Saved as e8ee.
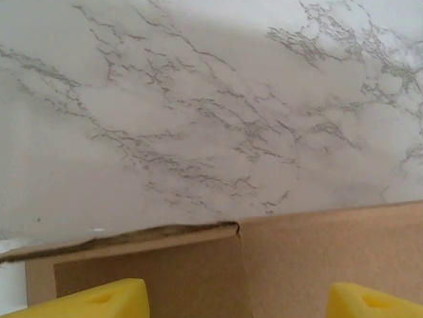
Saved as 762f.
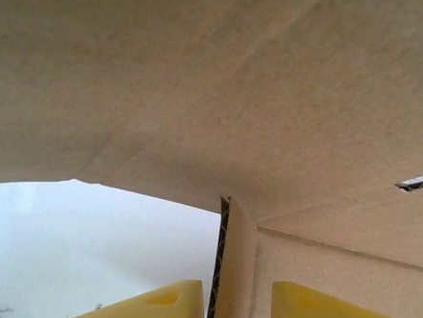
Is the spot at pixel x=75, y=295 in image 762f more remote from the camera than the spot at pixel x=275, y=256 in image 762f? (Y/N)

N

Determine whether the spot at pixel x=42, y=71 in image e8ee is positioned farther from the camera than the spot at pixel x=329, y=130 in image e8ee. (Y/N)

N

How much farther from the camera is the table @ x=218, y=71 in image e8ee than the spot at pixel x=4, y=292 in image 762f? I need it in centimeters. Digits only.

19.2

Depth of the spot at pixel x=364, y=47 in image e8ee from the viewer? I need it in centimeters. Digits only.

38.0

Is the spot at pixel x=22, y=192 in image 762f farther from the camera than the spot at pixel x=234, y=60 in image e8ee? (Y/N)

N

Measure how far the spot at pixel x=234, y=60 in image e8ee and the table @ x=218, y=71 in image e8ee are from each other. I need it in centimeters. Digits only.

1.9

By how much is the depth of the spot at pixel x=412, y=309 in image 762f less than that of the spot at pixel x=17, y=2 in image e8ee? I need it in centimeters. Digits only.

6.5

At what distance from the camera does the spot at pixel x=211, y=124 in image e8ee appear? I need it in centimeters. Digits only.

29.1

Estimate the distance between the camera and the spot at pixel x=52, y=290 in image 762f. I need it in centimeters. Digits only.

11.4

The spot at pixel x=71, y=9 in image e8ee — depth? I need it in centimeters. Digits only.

25.8

